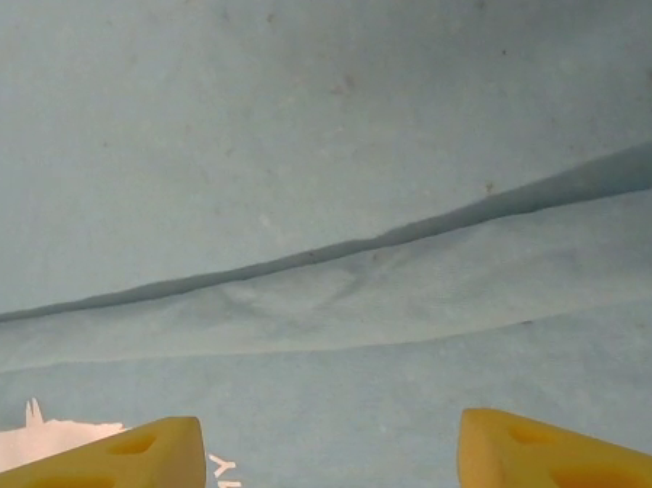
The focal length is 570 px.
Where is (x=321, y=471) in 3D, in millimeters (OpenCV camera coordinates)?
(-2, 82, 208)

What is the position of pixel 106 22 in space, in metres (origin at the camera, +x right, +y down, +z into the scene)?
(-0.078, -0.079, 0.199)

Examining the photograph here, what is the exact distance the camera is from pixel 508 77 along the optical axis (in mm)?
142

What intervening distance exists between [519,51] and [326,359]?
113 millimetres

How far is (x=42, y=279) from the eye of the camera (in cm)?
25.6

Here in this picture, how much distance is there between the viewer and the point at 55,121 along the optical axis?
0.735ft

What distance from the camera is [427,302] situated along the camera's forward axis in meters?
0.170

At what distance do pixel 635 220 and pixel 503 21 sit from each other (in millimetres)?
59

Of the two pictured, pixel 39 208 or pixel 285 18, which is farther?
pixel 39 208

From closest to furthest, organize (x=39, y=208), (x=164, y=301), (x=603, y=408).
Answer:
(x=603, y=408)
(x=164, y=301)
(x=39, y=208)

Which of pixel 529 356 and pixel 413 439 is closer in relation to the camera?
pixel 529 356

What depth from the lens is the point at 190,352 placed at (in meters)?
0.223

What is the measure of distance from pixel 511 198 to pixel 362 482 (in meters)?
0.114

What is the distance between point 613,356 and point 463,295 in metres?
0.041

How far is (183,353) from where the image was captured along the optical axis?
0.225 m

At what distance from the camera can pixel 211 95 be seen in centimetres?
18.6

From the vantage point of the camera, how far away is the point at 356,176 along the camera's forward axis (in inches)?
6.67

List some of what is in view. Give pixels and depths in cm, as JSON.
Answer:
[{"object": "light blue t-shirt", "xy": [323, 93], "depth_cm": 16.7}]
